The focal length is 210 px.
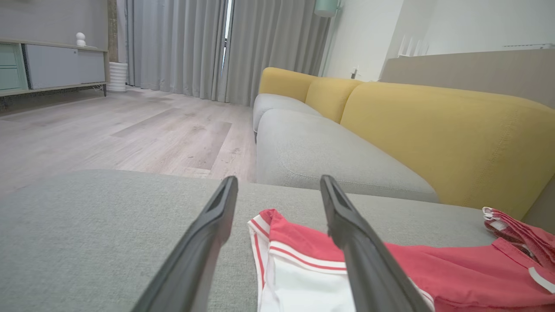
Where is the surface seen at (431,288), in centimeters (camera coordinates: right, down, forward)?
(15.9, 12.7, 21.2)

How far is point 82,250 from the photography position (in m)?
0.206

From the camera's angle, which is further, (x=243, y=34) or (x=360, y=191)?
(x=243, y=34)

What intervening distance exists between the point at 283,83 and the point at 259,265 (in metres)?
2.685

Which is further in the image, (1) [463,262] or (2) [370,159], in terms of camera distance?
(2) [370,159]

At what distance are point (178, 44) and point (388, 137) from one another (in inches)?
129.88

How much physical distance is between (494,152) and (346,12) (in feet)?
9.205

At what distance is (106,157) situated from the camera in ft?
3.665

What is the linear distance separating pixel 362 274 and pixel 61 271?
25.9cm

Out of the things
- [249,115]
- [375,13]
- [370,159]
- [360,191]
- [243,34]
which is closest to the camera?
[360,191]

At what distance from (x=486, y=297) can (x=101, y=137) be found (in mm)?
1792

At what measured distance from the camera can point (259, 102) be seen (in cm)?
206.6

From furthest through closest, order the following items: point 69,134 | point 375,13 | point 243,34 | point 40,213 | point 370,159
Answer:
point 243,34 > point 375,13 > point 69,134 > point 370,159 > point 40,213

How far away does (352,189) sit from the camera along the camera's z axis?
621 millimetres

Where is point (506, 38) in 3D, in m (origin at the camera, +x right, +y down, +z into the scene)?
(1.228, -0.683, 1.050)

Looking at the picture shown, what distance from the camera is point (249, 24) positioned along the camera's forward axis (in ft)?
10.154

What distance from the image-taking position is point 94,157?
1093 millimetres

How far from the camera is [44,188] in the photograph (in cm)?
29.1

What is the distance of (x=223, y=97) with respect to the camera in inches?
135.37

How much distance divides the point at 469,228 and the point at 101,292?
1.863 ft

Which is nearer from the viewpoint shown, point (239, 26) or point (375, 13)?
point (375, 13)

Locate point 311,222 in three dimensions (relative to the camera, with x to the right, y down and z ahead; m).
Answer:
(0.050, 0.084, 0.313)

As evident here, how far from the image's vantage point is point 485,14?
3.848 ft
